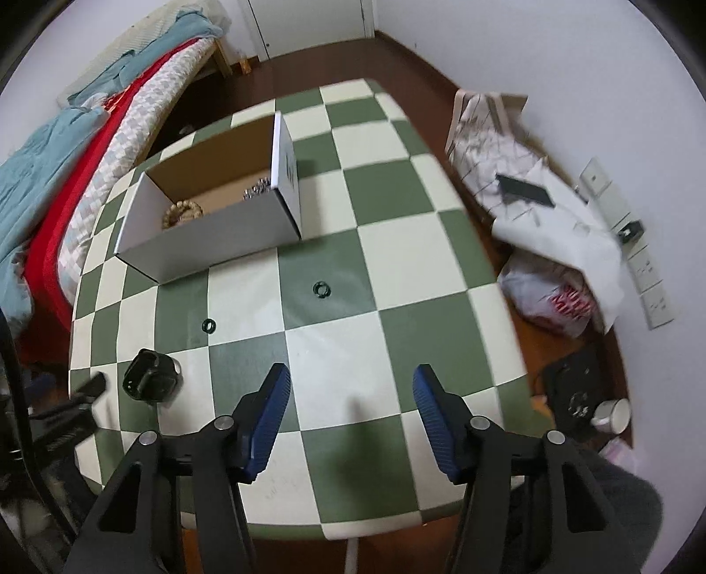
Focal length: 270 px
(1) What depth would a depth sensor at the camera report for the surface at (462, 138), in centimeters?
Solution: about 56.2 cm
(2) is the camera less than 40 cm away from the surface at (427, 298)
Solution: yes
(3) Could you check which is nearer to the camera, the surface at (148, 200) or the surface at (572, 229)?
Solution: the surface at (148, 200)
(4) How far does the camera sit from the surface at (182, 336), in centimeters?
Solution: about 22.3 cm
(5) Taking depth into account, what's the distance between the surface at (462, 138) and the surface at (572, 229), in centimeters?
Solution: about 34.9 cm
